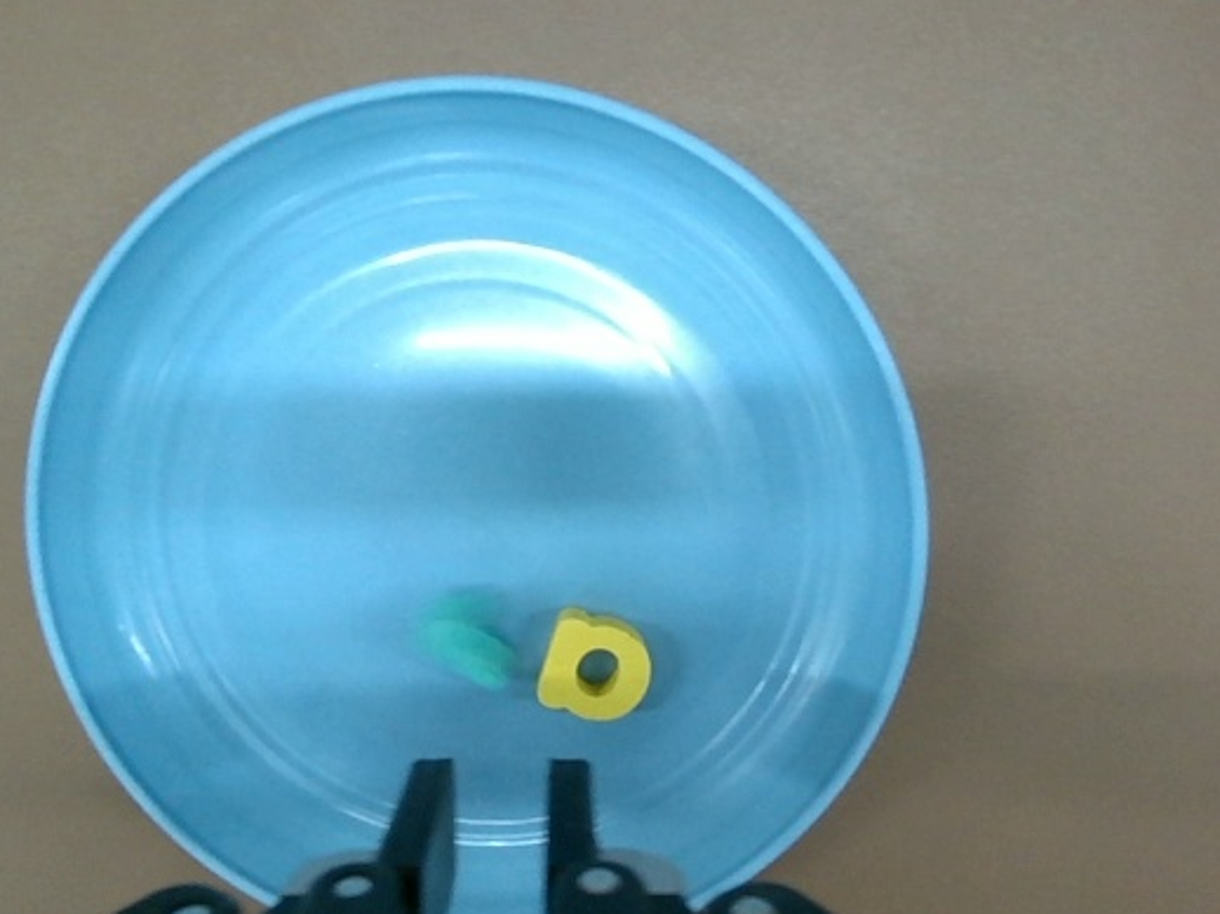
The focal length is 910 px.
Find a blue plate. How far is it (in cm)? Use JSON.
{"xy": [457, 334], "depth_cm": 21.2}
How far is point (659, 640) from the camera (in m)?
0.220
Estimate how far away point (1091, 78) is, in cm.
20.2
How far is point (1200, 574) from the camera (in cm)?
21.8
